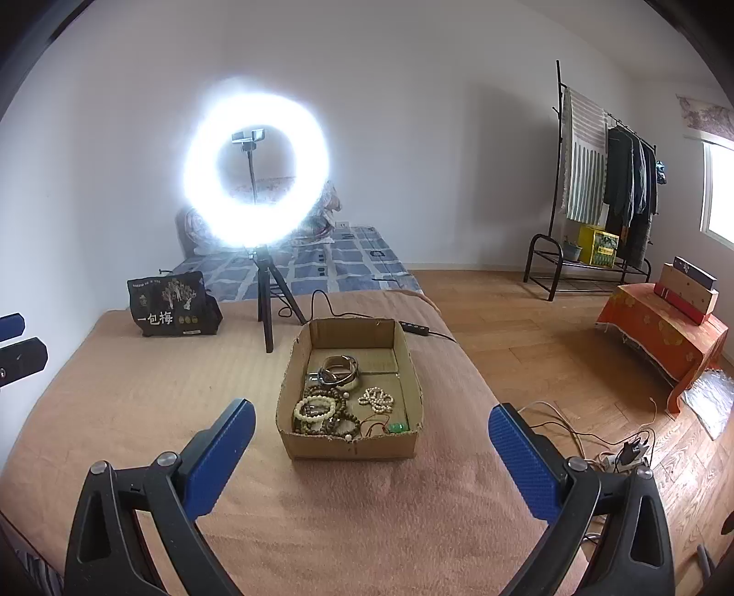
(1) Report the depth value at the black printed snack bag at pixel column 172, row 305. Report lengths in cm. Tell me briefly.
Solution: 53 centimeters, roughly.
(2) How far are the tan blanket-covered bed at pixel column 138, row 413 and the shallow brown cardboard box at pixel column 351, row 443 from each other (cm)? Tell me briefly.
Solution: approx 38 centimeters
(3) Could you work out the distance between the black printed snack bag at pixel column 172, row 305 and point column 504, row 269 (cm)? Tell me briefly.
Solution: About 215 centimeters, straight-line.
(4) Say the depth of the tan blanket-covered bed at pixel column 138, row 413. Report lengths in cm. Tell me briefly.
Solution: Approximately 34 centimeters.
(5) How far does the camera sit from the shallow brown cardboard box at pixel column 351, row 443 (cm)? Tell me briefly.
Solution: I'd estimate 28 centimeters.
